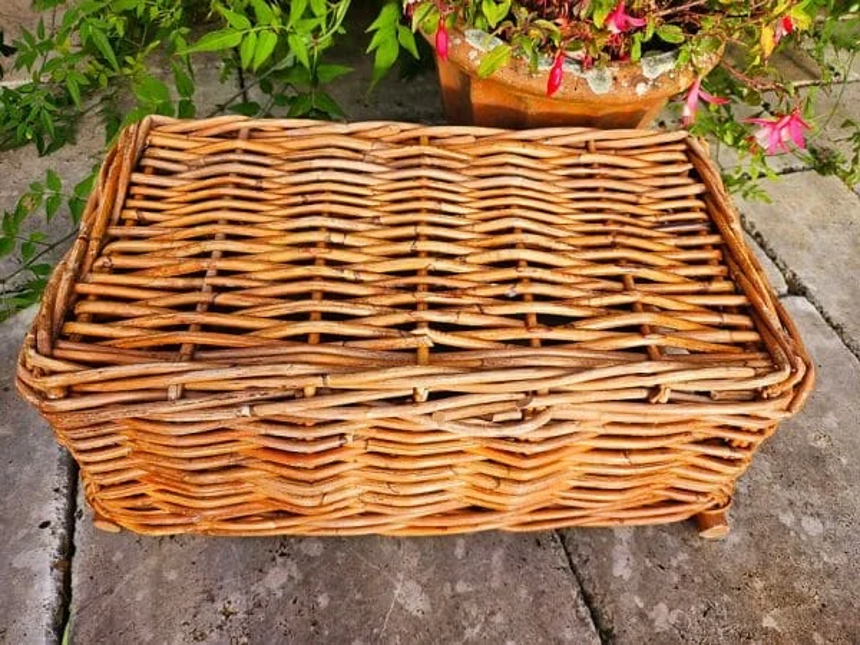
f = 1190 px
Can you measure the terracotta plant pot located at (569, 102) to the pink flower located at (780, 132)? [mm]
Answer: 176 mm.
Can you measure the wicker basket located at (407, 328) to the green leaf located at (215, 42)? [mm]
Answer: 310 mm.
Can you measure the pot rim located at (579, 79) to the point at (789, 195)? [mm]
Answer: 416 mm.
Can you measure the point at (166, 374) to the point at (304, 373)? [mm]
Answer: 92 mm.
